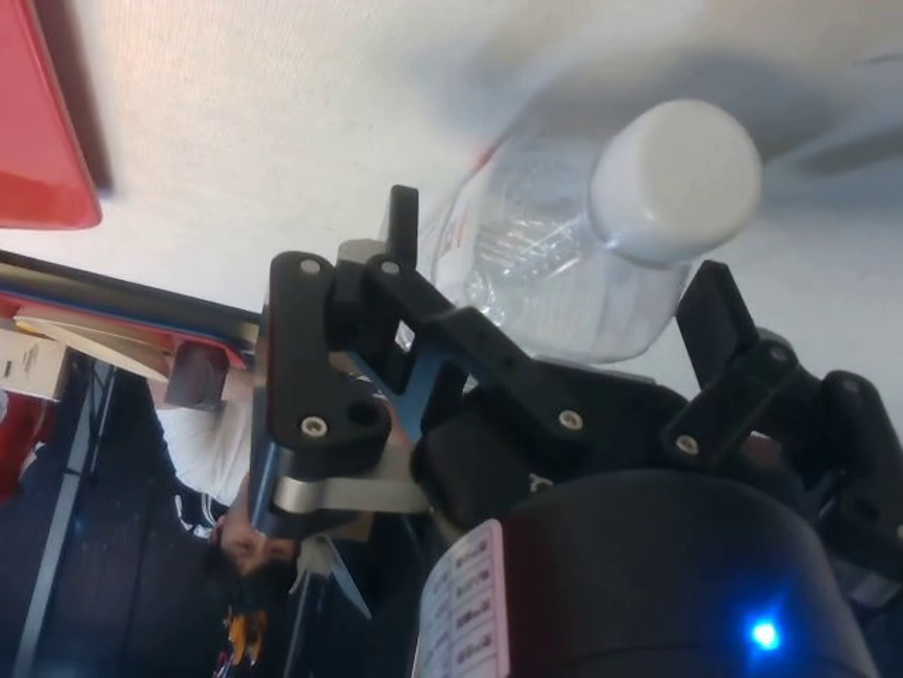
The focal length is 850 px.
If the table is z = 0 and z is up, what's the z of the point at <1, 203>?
It's 1.6 centimeters up.

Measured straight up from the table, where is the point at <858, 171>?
Its height is 0.0 centimeters.

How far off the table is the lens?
The camera is at 10.7 centimeters.

